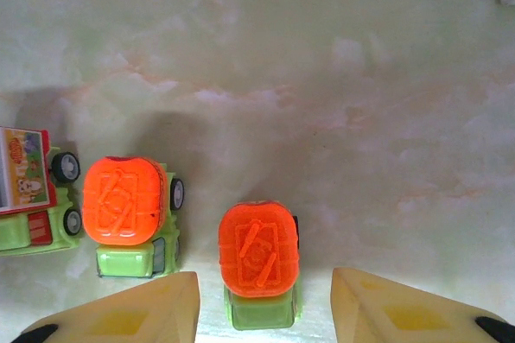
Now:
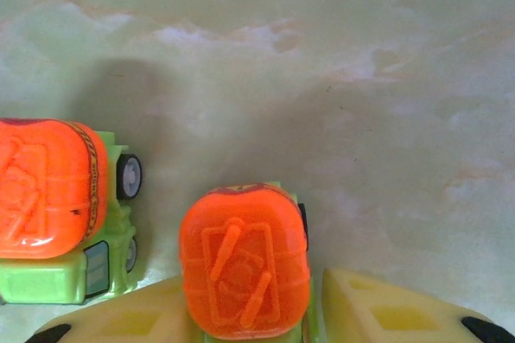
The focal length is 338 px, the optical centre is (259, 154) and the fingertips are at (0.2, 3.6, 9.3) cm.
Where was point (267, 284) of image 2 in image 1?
[273, 260]
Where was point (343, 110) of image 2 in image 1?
[325, 148]
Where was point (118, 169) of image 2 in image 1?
[171, 189]
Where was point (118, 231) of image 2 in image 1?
[169, 231]
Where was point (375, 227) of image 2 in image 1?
[348, 231]
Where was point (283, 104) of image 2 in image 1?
[283, 144]
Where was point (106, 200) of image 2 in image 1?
[165, 210]
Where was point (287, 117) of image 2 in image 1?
[286, 153]
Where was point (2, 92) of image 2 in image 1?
[85, 134]
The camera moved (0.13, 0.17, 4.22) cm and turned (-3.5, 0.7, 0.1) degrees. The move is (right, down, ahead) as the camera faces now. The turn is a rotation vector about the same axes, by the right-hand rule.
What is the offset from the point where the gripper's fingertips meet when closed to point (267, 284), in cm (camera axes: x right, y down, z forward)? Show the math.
Same point in image 1: (273, 260)
Lens distortion: small
Without the rotation = (273, 260) rotated by (3.5, -0.7, -0.1) degrees = (269, 238)
Shift in y = 238 − 284 = -46 px
Pixels from centre = 238 − 154 = 84 px
Depth = (focal length × move down − pixels from centre × move ahead) / shift = (338 × 0.17 − 84 × 4.22) / (-46) = (57.46 − 354.48) / (-46) = -297.02 / (-46) = 6.5 cm
Right of the camera = (x − centre x) × depth / focal length = (267 − 259) × 6.5 / 338 = 0.2 cm
Down from the camera = (y − centre y) × depth / focal length = (284 − 154) × 6.5 / 338 = 2.5 cm
Offset = (right, down, depth) − fingertips = (0.2, 2.5, 6.5) − (0.2, 3.6, 9.3) = (0.0, -1.1, -2.8) cm
Between the fingers? no
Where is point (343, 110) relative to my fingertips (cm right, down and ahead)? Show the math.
Same point in image 1: (325, 148)
Lens distortion: small
Without the rotation = (325, 148) rotated by (3.5, -0.7, -0.1) degrees = (321, 127)
Shift in x = 321 − 343 = -22 px
Pixels from centre = 321 − 259 = 62 px
Depth = (focal length × move right − pixels from centre × move ahead) / shift = (338 × 0.13 − 62 × 4.22) / (-22) = (43.94 − 261.64) / (-22) = -217.7 / (-22) = 9.9 cm
Right of the camera = (x − centre x) × depth / focal length = (343 − 259) × 9.9 / 338 = 2.5 cm
Down from the camera = (y − centre y) × depth / focal length = (110 − 154) × 9.9 / 338 = -1.3 cm
Offset = (right, down, depth) − fingertips = (2.5, -1.3, 9.9) − (0.2, 3.6, 9.3) = (2.3, -4.9, 0.6) cm
Between the fingers? no
